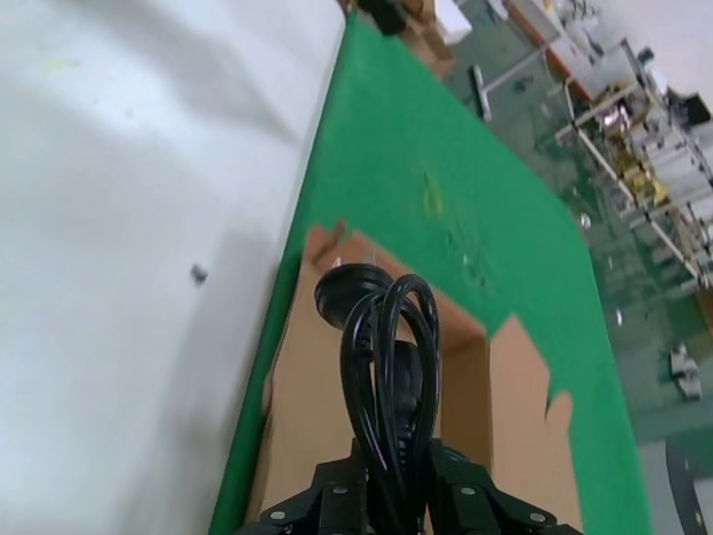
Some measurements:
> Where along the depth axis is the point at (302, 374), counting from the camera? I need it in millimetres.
Around 375 millimetres.
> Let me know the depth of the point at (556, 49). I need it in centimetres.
Around 473.0 centimetres.
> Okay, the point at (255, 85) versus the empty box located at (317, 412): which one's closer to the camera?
The empty box located at (317, 412).
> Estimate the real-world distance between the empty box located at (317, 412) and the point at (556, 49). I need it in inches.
Around 203.7 inches.
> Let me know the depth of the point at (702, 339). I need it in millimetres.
Around 4340 millimetres.
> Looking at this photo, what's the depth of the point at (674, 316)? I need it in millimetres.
Around 4125 millimetres.
